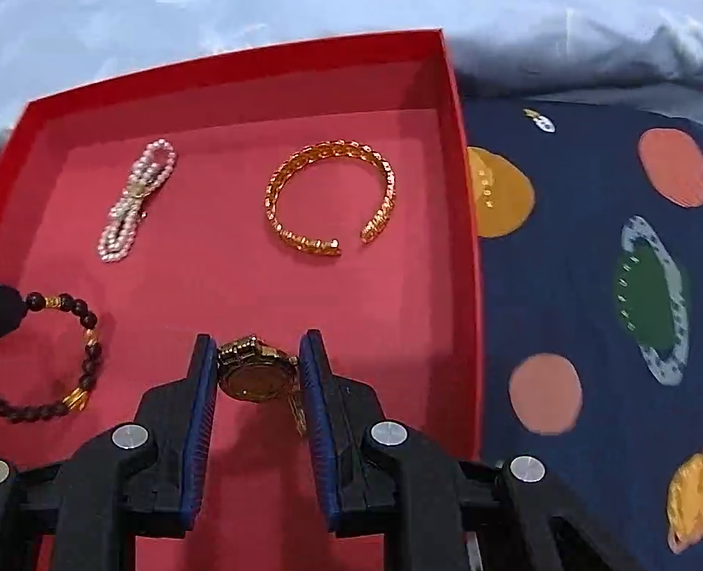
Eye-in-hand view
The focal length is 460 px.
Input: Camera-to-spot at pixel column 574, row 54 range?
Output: It's roughly 19.7 cm from the lens.
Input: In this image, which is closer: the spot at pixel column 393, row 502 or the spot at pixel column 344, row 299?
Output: The spot at pixel column 393, row 502 sits closer.
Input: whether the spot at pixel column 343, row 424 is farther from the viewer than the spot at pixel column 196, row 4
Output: No.
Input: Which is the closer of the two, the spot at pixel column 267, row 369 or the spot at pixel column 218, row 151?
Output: Should be the spot at pixel column 267, row 369.
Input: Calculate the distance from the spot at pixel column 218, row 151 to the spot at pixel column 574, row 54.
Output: They're about 19.8 cm apart.
